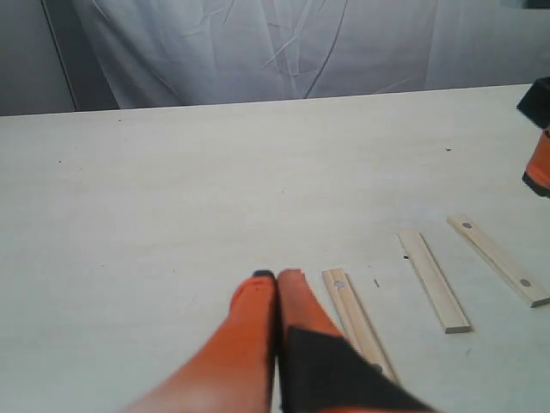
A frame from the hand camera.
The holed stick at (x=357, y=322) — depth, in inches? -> 12.4
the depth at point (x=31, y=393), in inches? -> 11.1
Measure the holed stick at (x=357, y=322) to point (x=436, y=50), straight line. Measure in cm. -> 61.8
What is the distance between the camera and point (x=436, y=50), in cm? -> 77.1
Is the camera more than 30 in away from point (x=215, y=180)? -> No
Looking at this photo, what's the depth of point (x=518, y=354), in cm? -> 29.7
